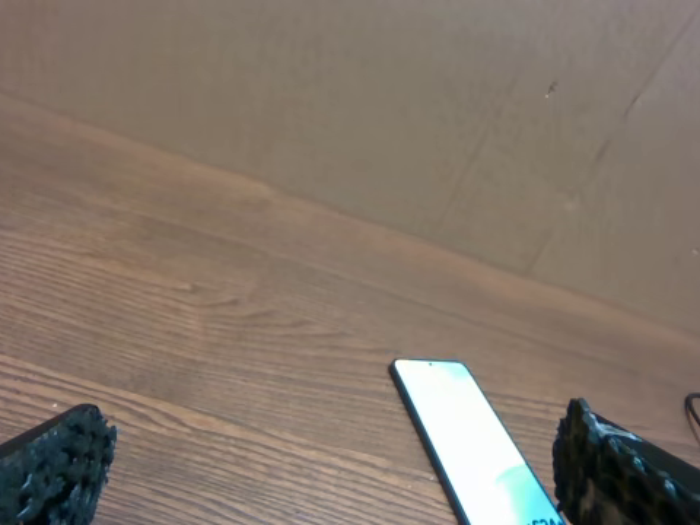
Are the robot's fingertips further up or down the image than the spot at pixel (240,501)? The robot's fingertips are further up in the image.
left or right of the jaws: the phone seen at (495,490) Right for the phone seen at (495,490).
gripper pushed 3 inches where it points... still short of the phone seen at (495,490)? Yes
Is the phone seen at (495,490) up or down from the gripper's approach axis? You'd move down.
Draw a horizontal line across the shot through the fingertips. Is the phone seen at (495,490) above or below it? In the shot, the phone seen at (495,490) is below the fingertips.
